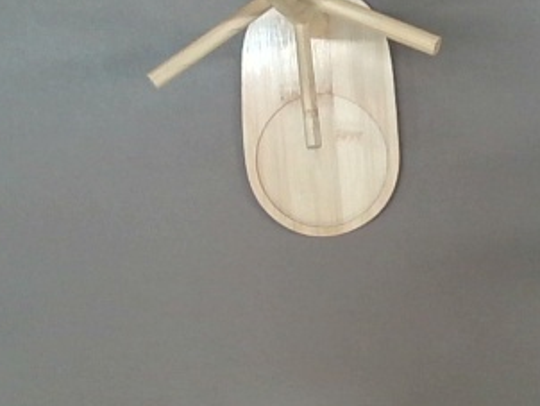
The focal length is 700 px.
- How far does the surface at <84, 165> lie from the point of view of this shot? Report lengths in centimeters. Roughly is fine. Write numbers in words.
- Sixty-five centimetres.
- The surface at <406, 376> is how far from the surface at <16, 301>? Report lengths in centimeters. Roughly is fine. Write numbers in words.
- Thirty-eight centimetres.
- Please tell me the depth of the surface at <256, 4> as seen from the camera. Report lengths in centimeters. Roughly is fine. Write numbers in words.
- Thirty-seven centimetres.
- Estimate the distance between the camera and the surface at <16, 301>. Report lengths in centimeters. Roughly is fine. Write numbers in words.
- Sixty-eight centimetres.
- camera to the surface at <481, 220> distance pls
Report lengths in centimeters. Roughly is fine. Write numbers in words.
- Sixty-two centimetres.
